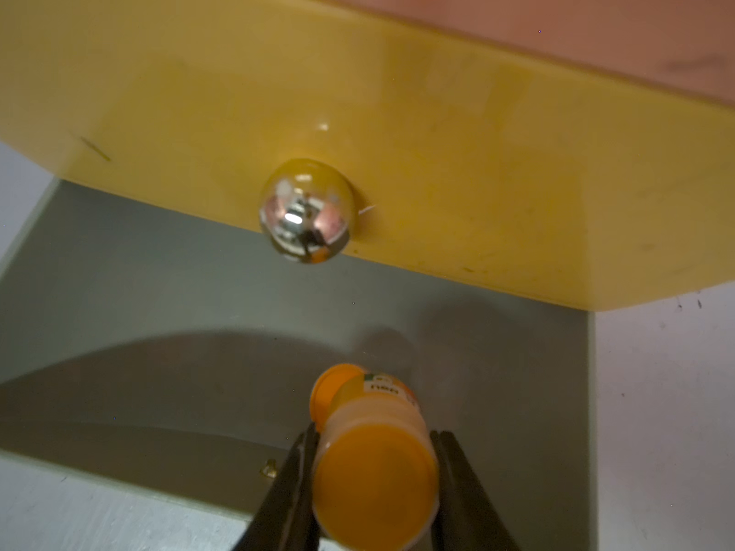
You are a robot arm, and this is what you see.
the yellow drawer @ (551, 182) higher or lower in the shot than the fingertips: higher
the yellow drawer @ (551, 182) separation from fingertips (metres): 0.083
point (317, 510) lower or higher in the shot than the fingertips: lower
